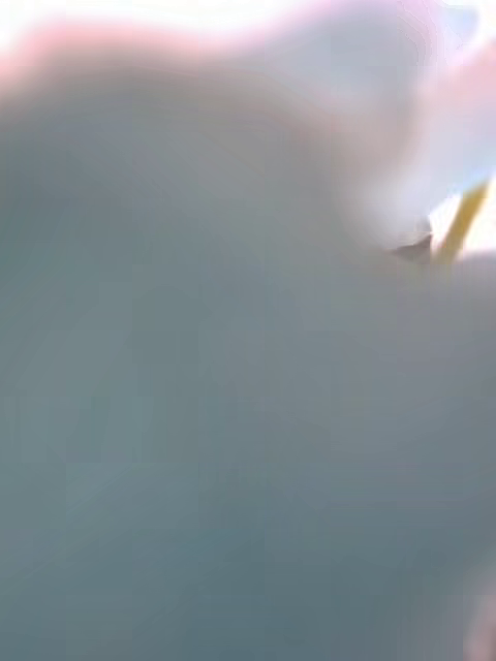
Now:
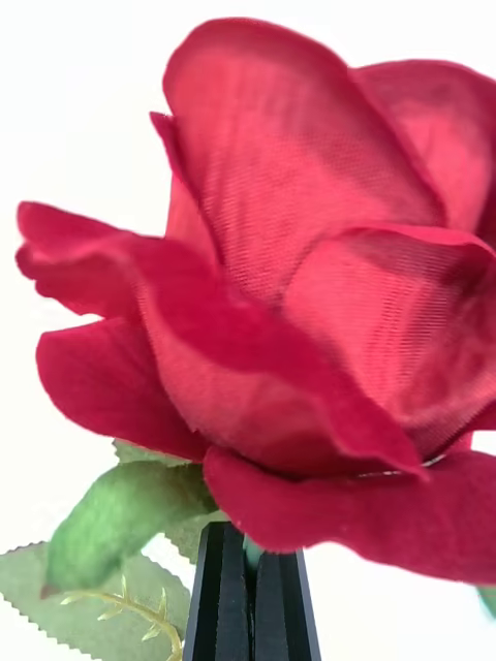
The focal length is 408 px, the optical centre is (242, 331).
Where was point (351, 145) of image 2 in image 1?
out of view
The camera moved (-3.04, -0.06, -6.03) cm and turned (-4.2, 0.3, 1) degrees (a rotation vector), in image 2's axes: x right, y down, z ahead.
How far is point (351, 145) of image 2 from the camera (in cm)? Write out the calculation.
Same point in image 1: out of view, so can't triangulate
Depth by eye: about 10.6 cm
